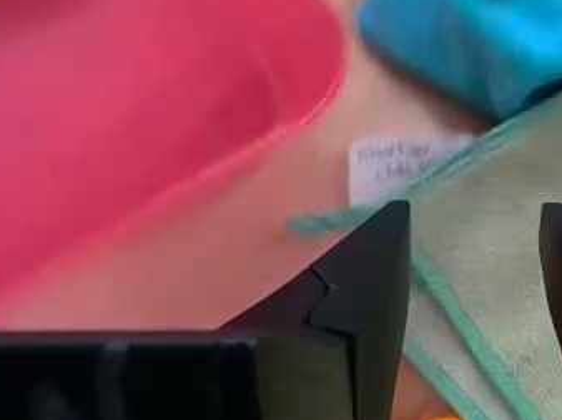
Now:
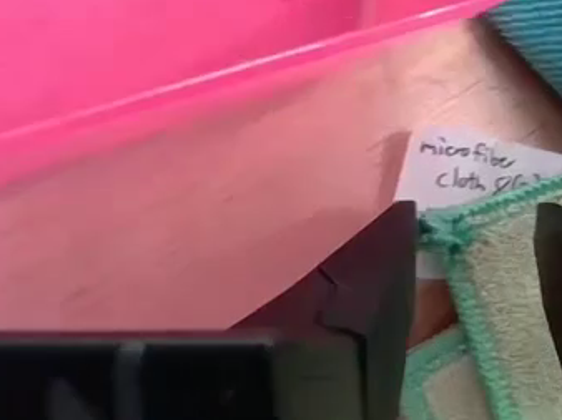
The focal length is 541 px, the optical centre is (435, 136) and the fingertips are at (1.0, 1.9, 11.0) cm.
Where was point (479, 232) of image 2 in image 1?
[419, 207]
